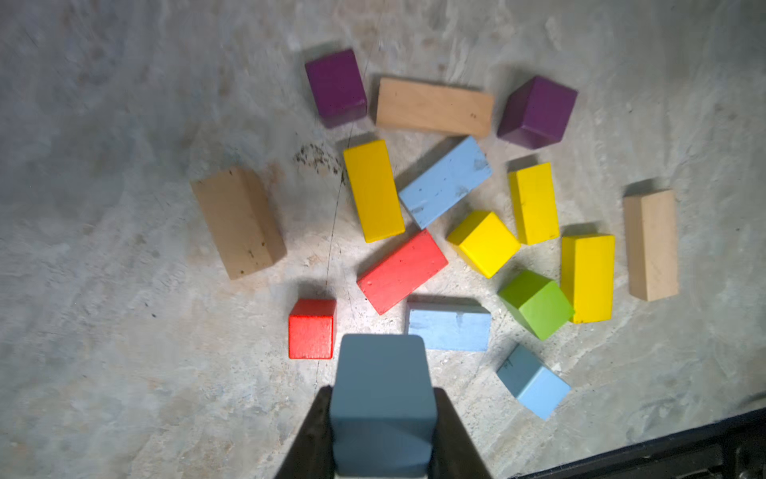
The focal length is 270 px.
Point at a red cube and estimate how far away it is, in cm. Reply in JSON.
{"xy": [312, 315], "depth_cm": 17.5}
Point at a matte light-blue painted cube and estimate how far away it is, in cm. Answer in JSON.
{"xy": [461, 170], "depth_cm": 17.9}
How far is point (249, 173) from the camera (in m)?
0.172
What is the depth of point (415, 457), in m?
0.079
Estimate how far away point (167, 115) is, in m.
0.178
